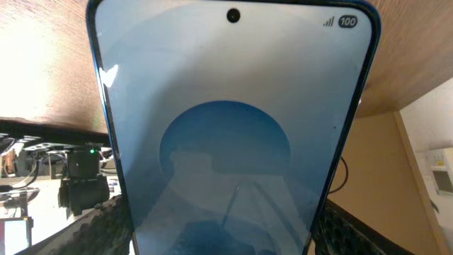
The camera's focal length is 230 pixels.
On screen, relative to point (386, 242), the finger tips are higher.
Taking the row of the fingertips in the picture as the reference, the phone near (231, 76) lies above it.
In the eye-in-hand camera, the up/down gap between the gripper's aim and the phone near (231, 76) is 5.6 cm up.
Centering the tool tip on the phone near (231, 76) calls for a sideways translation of 0.2 cm right.
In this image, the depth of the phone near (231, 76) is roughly 6.6 cm.
